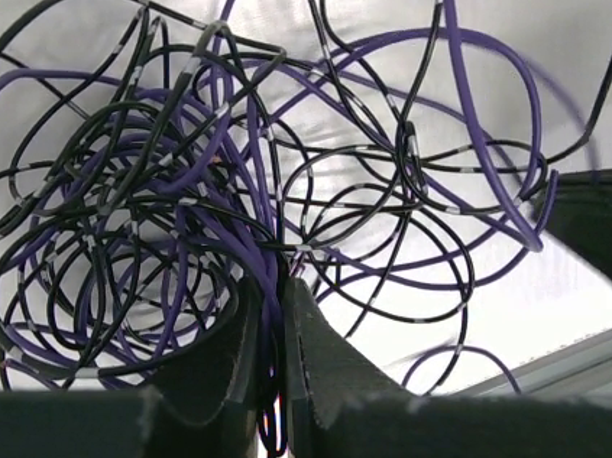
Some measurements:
Question: Tell me the distance from the camera to pixel (450, 321). Report lengths in centimeters. Roughly is fine.
Answer: approx. 21 cm

Question: Between pixel (372, 270) and pixel (450, 321), what's the distance in centimeters? Roughly is fine.
Answer: approx. 4 cm

Question: From where the camera stands, is pixel (518, 354) or pixel (35, 382) closer?
Answer: pixel (35, 382)

Question: What's the distance to pixel (372, 270) from the camera position in centimeters? Roughly is fine.
Answer: approx. 19 cm

Question: Could you estimate how far pixel (113, 442) is from the camera in centimeters? Roughly is fine.
Answer: approx. 3 cm

Question: At what distance from the camera does pixel (447, 269) appear in centimeters? Roughly is fine.
Answer: approx. 20 cm

Question: Estimate the distance from the camera to pixel (540, 119). Report lengths in centimeters. Roughly is fine.
Answer: approx. 18 cm

Question: Measure pixel (540, 119) to pixel (35, 382), straight line. Report lengths in centimeters. Roughly is fine.
Answer: approx. 18 cm

